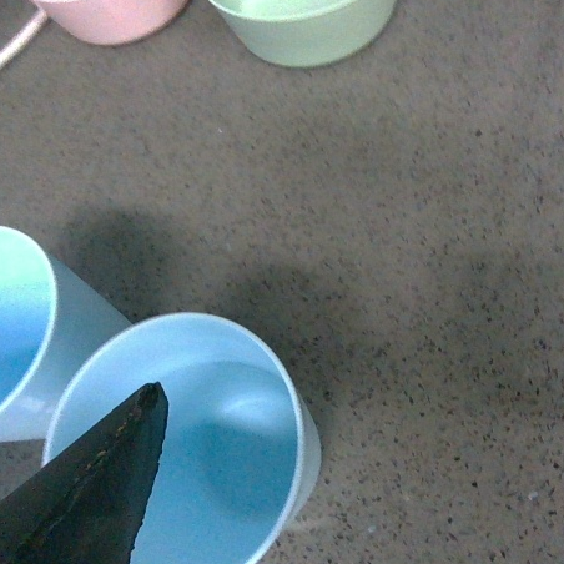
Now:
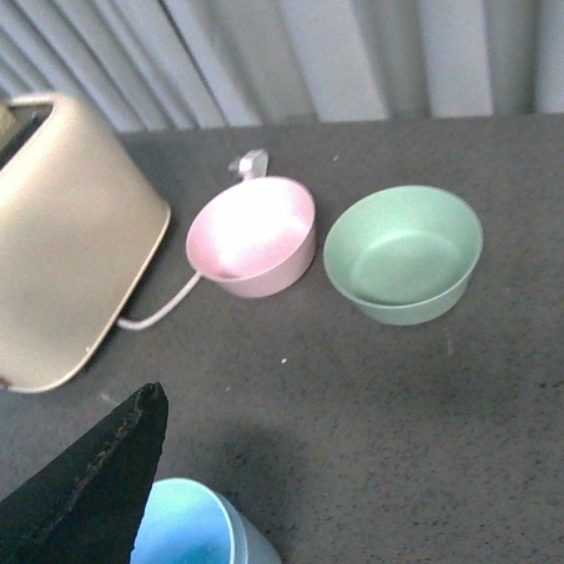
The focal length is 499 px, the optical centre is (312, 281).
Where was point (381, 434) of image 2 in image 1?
[267, 200]
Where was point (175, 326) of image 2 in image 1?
[7, 87]
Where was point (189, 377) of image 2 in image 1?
[24, 147]
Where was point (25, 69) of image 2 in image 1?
out of view
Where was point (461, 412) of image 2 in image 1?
[371, 168]
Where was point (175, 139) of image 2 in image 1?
out of view
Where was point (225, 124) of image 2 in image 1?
out of view
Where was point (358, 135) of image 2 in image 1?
out of view
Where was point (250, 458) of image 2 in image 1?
[99, 238]
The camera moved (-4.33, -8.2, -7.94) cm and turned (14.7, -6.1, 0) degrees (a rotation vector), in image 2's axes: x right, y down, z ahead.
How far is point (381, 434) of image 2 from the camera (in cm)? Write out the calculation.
Match in image 1: (267, 200)
Lens distortion: small
With the camera's turn undone = (267, 200) rotated by (-14.7, 6.1, 0) degrees = (321, 329)
Parallax in y = 329 − 434 = -105 px
Pixels from centre = 329 − 281 = 48 px
Depth = (focal length × move down − pixels from centre × move ahead) ÷ parallax = (499 × (-8.2) − 48 × (-7.94)) ÷ (-105) = (-4091.8 − (-381.12)) ÷ (-105) = -3710.68 ÷ (-105) = 35.3 cm
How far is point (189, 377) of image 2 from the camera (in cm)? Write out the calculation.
Match in image 1: (24, 147)
Lens distortion: small
With the camera's turn undone = (24, 147) rotated by (-14.7, 6.1, 0) degrees = (99, 282)
Parallax in y = 282 − 377 = -95 px
Pixels from centre = 282 − 281 = 1 px
Depth = (focal length × move down − pixels from centre × move ahead) ÷ parallax = (499 × (-8.2) − 1 × (-7.94)) ÷ (-95) = (-4091.8 − (-7.94)) ÷ (-95) = -4083.86 ÷ (-95) = 43.0 cm
